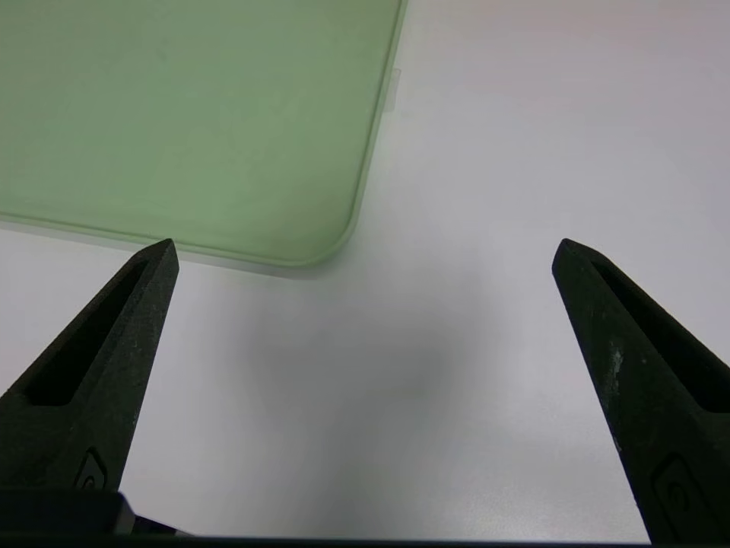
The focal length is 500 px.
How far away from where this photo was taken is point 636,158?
0.27 m

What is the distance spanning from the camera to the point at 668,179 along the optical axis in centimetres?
26.6

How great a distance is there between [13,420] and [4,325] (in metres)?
0.29

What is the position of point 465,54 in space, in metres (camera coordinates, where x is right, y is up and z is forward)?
(0.060, 0.133, 0.305)

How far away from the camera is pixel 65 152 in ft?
1.06

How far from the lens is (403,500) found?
234mm

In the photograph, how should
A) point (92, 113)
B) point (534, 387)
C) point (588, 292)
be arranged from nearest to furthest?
point (588, 292), point (534, 387), point (92, 113)

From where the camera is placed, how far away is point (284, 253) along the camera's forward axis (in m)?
0.28

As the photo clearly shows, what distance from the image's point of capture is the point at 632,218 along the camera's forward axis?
26.2 centimetres

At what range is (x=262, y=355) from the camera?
0.867 feet

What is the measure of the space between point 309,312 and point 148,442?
11.3 centimetres

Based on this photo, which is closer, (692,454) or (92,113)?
(692,454)

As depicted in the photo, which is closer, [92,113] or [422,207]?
[422,207]

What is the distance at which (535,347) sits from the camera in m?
0.25

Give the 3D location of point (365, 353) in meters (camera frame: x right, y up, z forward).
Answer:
(0.000, -0.041, 0.258)

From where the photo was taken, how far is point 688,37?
28.9 centimetres

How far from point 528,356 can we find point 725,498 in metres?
0.18

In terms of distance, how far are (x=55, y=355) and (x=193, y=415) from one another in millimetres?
198

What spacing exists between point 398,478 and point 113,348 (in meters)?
0.19

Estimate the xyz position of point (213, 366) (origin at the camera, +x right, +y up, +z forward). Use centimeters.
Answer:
(-8.4, -5.1, 26.6)

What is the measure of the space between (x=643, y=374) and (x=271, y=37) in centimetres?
31.6

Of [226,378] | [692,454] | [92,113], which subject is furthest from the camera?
[92,113]

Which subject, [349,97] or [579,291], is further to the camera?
[349,97]
